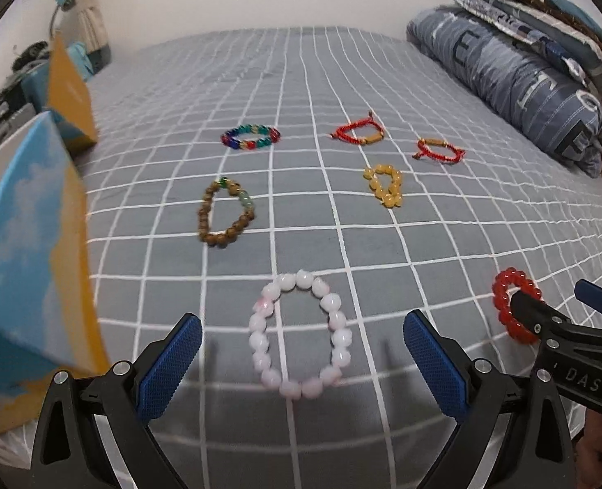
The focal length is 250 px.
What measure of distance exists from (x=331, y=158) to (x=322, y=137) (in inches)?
1.92

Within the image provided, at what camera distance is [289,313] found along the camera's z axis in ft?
0.503

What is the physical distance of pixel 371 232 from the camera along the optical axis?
0.625 feet

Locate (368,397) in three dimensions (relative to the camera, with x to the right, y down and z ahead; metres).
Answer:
(0.037, 0.084, 0.117)

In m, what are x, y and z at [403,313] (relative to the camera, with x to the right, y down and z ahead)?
(0.067, 0.045, 0.151)

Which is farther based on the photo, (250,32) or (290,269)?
(250,32)

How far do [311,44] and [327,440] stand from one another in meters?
0.987

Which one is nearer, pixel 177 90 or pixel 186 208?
pixel 186 208

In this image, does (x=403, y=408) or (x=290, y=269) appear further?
(x=290, y=269)

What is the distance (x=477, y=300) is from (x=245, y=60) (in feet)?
2.536

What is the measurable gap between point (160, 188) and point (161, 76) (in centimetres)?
61.0

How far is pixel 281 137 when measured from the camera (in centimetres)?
27.9

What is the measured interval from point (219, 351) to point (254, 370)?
24 mm

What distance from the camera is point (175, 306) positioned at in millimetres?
151

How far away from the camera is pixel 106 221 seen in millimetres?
189

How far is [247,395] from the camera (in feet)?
0.393

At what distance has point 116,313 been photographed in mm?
143

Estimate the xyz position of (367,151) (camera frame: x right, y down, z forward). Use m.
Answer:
(0.074, -0.104, 0.264)

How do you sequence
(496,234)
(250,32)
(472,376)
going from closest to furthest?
1. (472,376)
2. (496,234)
3. (250,32)

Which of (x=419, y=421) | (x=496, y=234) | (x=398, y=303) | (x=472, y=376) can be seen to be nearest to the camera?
(x=472, y=376)

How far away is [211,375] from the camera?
0.126m

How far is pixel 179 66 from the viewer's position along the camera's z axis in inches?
23.12
